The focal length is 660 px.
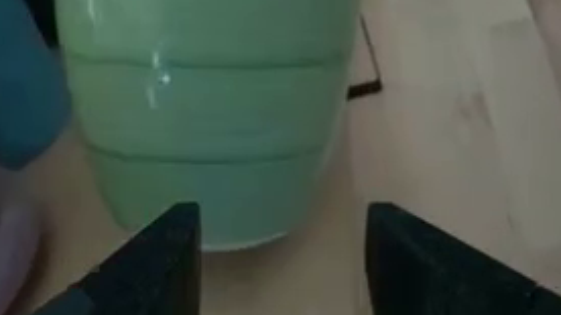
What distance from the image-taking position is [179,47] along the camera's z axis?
0.505 feet

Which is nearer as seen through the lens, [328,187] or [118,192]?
[118,192]

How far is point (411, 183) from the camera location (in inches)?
15.81

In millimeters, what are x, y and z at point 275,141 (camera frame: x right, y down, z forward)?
(-2, -4, 170)

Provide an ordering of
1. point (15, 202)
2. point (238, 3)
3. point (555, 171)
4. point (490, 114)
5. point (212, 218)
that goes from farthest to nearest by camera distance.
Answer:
point (490, 114)
point (555, 171)
point (15, 202)
point (212, 218)
point (238, 3)

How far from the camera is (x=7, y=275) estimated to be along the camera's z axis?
0.206 m

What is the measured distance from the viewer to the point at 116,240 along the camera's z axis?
0.232m

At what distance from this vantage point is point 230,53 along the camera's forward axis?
0.155 meters

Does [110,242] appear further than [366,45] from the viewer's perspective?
No

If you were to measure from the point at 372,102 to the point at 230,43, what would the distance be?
0.319 metres

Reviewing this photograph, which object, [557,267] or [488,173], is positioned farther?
[488,173]

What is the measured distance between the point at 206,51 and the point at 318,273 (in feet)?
0.256

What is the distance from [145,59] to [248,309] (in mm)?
82

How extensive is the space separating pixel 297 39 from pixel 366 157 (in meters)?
0.277

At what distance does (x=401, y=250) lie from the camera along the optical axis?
91mm

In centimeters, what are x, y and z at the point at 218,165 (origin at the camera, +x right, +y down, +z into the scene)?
(-1.6, 0.2, 16.9)

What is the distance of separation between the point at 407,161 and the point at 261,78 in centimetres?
27.0

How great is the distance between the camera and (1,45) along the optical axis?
0.254 metres

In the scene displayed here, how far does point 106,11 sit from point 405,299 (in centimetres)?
10.1

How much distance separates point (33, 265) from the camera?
0.236 metres

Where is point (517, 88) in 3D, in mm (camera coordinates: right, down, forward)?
(150, -45, 429)

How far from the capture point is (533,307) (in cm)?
7.2

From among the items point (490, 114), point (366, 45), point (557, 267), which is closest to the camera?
point (557, 267)
